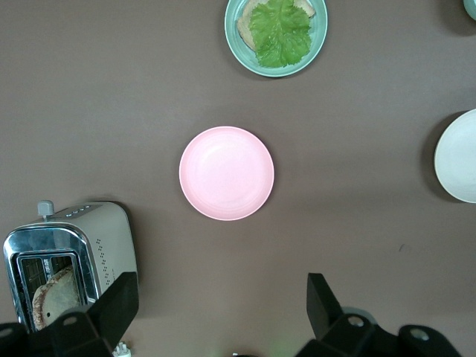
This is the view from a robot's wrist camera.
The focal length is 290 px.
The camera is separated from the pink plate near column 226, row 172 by 62 cm.
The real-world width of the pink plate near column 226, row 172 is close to 20 cm.
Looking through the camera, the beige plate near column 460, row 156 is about 59 cm away.
